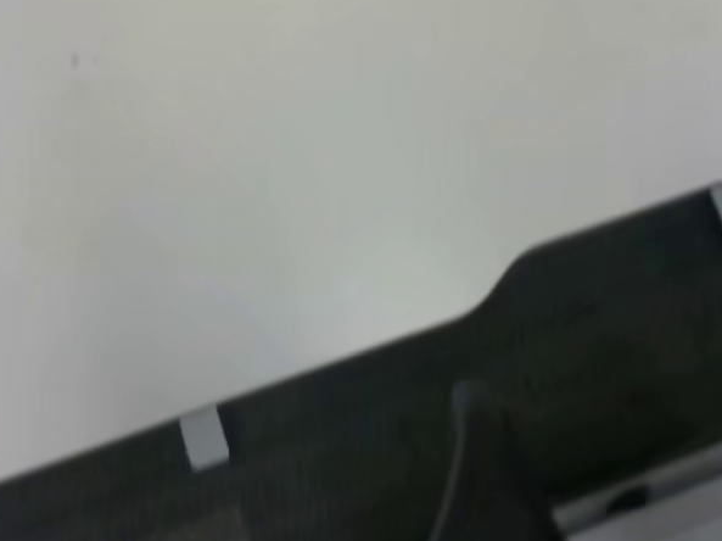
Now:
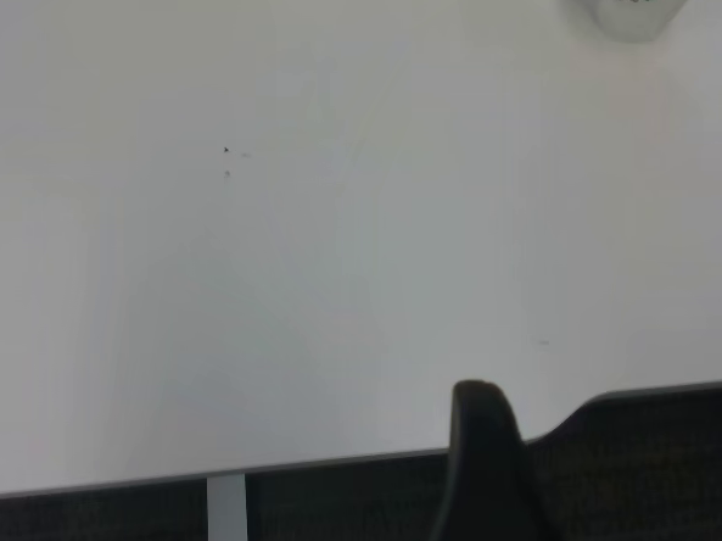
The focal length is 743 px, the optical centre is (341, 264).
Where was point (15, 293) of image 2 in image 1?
out of view
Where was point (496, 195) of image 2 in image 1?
[383, 62]
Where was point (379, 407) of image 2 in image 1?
[306, 318]
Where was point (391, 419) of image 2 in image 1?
[321, 327]
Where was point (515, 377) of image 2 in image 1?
[437, 255]
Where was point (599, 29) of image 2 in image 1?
out of view
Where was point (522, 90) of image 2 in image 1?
out of view
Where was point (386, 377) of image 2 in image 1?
[307, 285]
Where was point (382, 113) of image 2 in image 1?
out of view
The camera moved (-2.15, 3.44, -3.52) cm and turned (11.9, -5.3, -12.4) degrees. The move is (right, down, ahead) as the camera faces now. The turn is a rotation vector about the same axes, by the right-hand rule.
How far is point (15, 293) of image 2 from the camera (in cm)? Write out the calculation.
Same point in image 1: out of view, so can't triangulate
Estimated depth ≈ 52.1 cm
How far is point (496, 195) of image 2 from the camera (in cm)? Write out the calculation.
Same point in image 1: (383, 62)
Lens distortion: small
With the camera's turn undone = (383, 62) rotated by (-11.9, 5.3, 12.4) degrees = (475, 239)
Disparity in y = 239 − 195 = 44 px
Pixels from centre = 239 − 264 = -25 px
Depth = (focal length × move down − pixels from centre × move ahead) / disparity = (743 × 3.44 − (-25) × (-3.52)) / 44 = (2555.92 − 88) / 44 = 2467.92 / 44 = 56.1 cm
